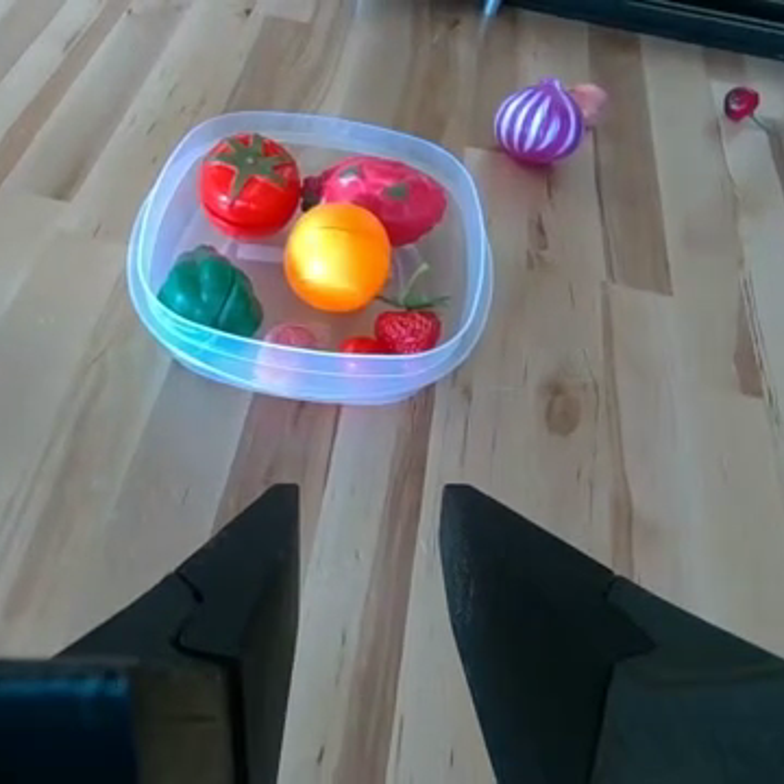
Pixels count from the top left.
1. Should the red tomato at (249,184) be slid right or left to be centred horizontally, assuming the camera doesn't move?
right
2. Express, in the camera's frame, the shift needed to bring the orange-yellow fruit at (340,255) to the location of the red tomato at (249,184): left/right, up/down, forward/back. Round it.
4 cm to the left, 4 cm up, 2 cm forward
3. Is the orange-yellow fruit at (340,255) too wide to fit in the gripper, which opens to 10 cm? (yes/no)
no
